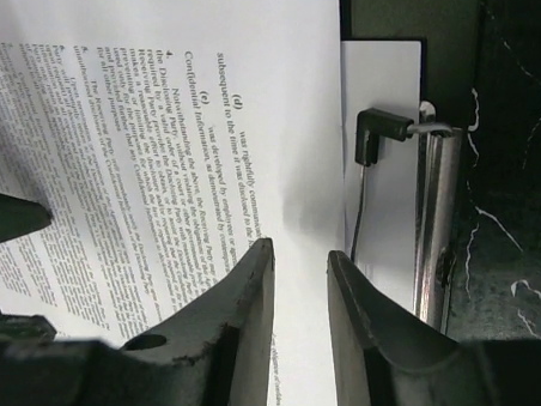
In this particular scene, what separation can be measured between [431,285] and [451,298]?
0.01 meters

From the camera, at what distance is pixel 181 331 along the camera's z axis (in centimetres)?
8.3

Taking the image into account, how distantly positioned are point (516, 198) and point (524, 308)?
0.04m

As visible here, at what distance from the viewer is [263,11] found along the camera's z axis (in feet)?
0.44

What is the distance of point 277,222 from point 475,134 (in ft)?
0.24

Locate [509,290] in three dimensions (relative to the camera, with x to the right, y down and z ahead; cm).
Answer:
(7.0, 2.6, 13.3)

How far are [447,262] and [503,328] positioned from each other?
29mm

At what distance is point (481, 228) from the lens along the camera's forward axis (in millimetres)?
129

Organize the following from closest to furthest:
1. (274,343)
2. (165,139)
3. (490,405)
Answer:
(490,405)
(165,139)
(274,343)

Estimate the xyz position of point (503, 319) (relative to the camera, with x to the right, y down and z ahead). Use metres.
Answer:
(0.071, 0.035, 0.138)

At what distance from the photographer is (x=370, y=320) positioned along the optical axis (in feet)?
0.28

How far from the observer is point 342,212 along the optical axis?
0.15 metres

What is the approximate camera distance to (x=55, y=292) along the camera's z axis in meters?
0.29

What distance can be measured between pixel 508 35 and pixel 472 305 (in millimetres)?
81

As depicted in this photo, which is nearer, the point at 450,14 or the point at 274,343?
the point at 450,14

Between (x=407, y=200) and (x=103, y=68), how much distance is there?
122 millimetres

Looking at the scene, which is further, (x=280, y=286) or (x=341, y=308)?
(x=280, y=286)

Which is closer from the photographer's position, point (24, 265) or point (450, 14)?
point (450, 14)

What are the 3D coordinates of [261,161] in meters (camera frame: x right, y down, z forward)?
(-0.003, -0.014, 0.158)

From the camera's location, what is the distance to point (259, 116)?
0.493 ft

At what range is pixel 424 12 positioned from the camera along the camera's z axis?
0.365 ft

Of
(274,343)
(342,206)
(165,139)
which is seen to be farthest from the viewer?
(274,343)

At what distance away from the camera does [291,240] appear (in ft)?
0.55
